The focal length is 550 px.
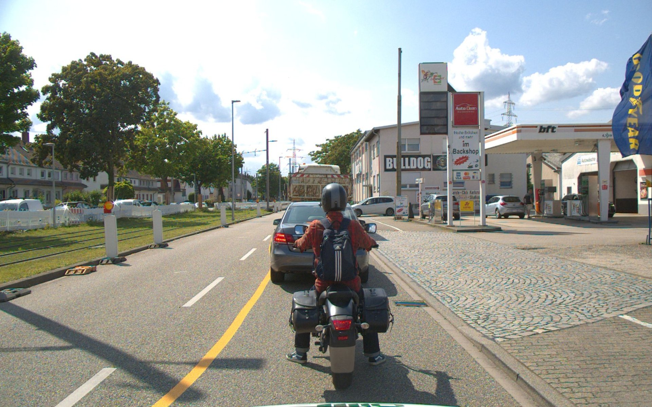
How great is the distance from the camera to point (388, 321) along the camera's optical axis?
14.1 ft

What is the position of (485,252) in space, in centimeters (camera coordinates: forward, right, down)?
(1462, 411, 132)

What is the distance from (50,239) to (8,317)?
1863 cm

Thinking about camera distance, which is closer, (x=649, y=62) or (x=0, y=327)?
(x=0, y=327)

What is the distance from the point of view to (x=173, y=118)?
189ft

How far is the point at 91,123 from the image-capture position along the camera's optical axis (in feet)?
124

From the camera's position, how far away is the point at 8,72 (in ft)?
78.0

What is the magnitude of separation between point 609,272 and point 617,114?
8263 millimetres

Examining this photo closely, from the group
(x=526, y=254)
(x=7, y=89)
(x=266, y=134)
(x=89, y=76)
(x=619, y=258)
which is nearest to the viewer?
(x=619, y=258)

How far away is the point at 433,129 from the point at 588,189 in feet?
35.1

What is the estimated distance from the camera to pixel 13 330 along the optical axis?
672 cm

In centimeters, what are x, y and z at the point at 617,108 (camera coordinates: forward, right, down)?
(1637, 856, -262)

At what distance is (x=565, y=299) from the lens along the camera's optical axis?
312 inches

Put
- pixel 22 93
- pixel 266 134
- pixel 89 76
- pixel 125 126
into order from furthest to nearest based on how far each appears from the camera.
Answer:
1. pixel 266 134
2. pixel 125 126
3. pixel 89 76
4. pixel 22 93

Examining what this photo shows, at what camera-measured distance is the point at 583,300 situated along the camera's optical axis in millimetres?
7823

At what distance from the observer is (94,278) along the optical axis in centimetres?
1124

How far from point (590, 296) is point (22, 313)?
8252 mm

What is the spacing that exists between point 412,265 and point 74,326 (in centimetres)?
762

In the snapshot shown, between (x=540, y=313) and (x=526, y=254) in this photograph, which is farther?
(x=526, y=254)

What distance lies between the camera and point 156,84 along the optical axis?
1709 inches

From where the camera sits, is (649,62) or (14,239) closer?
(649,62)

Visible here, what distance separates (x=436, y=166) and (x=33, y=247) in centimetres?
3652

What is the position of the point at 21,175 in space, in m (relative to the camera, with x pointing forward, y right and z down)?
(63.04, -35.59, -2.76)
